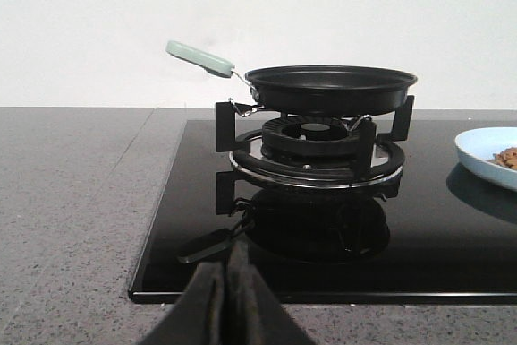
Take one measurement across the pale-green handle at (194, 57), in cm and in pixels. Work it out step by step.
Physical size ≈ 6.6 cm
Edge pixels: (166, 47), (235, 73)
Apparent size = √((235 - 166)² + (73 - 47)²) = 74 px
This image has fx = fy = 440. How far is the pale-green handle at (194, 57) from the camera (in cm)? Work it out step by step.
Depth = focal length · physical size / apparent size = 440 · 6.6 / 74 = 39.2 cm
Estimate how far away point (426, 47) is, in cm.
68.6
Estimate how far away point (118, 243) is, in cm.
31.0
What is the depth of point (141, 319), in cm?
23.6
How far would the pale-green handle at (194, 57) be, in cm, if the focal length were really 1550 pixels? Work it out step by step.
Depth = focal length · physical size / apparent size = 1550 · 6.6 / 74 = 138.2 cm
